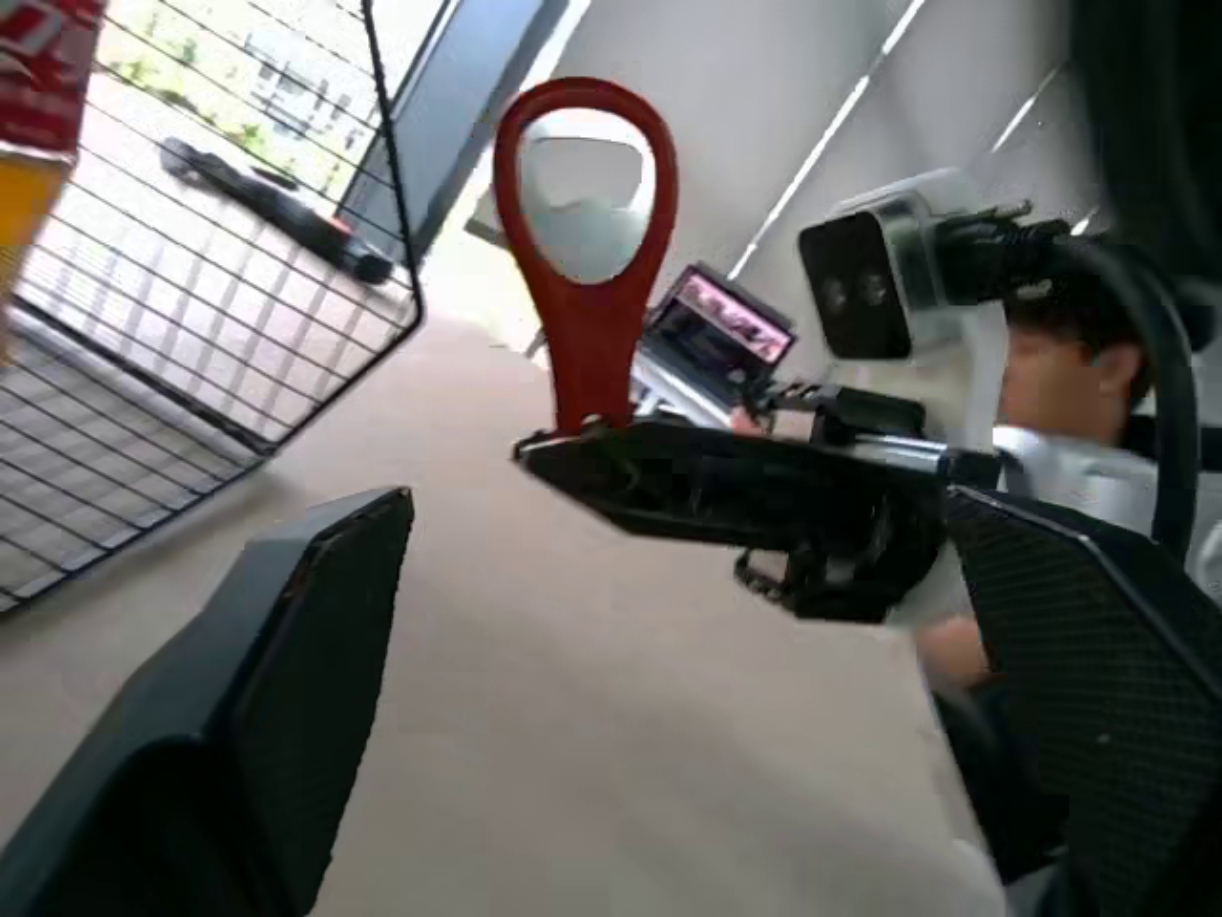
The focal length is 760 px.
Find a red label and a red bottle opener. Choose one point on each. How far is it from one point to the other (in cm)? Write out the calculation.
Red label: pixel (48, 37), depth ≈ 16.2 cm
Red bottle opener: pixel (592, 319), depth ≈ 16.8 cm
Gap in the image plane ≈ 13.2 cm
Depth gap = 16.8 - 16.2 = 0.6 cm
Distance = √(gap in the image plane² + depth gap²) = √(13.2² + 0.6²) = 13.2 cm
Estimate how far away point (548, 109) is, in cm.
16.1
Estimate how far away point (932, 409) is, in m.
0.188
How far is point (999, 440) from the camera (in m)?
0.209
